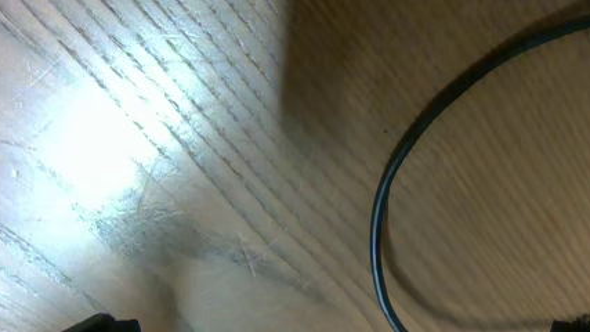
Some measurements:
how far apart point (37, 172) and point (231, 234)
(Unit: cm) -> That's roughly 7.5 cm.
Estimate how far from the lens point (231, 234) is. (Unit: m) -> Roughly 0.189 m from the viewpoint.
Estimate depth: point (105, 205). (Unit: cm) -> That's 18.6 cm.
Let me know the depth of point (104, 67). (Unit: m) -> Roughly 0.163 m from the viewpoint.
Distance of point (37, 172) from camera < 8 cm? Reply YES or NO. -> NO
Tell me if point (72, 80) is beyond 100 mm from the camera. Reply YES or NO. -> YES
